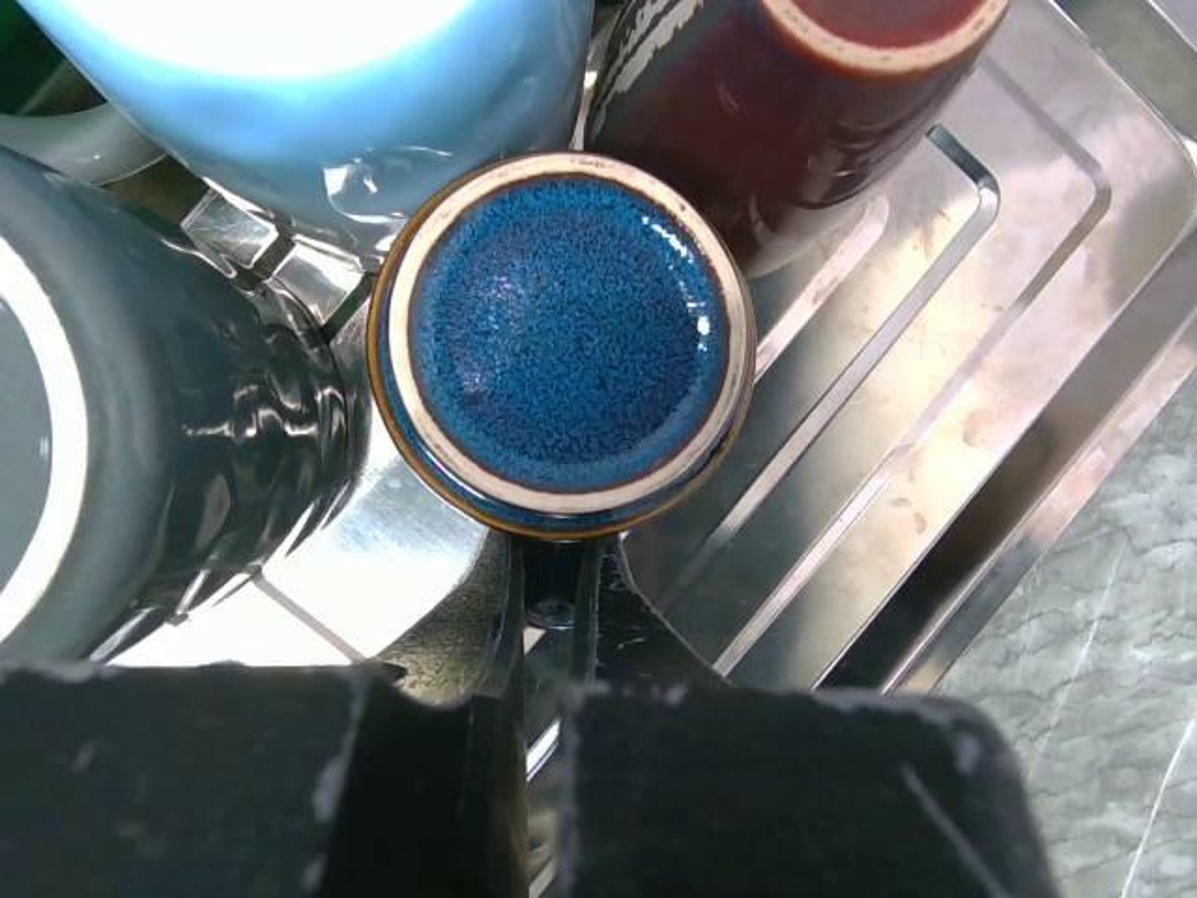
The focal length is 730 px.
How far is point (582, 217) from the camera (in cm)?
9.9
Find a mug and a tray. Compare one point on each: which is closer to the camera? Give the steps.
Mug: at (562, 337), depth ≈ 9.9 cm
Tray: at (973, 318), depth ≈ 19.1 cm
Depths: 9.9 < 19.1
Answer: mug
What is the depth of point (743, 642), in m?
0.190
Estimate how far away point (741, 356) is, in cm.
10.1
